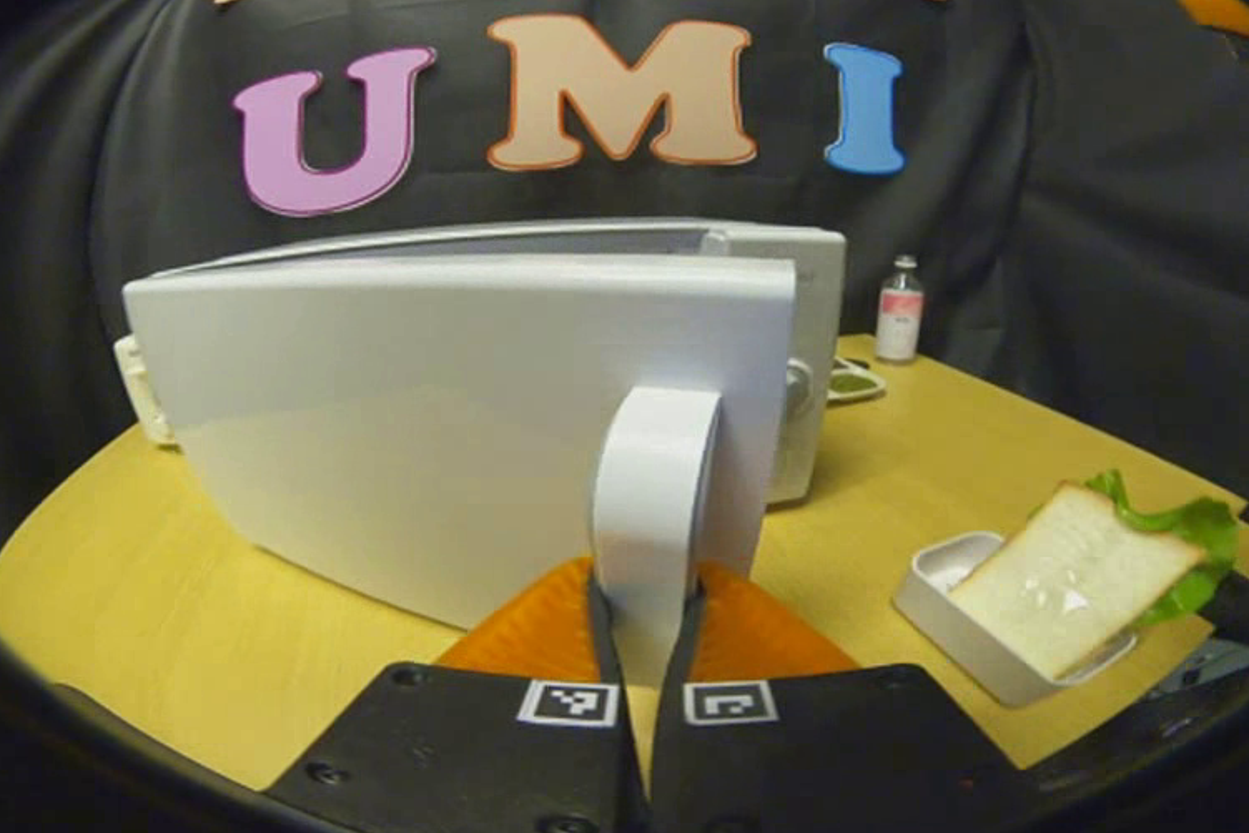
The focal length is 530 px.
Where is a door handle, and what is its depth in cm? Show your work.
Pixel: (654, 491)
Endpoints: (593, 521), (699, 542)
Size in pixels = √((699 - 593)² + (542 - 521)²) = 108 px
Physical size ≈ 2.3 cm
Distance = focal length · physical size / size in pixels = 530 · 2.3 / 108 = 11.3 cm
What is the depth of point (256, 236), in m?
0.59
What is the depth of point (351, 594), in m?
0.26
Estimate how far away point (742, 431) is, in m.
0.13
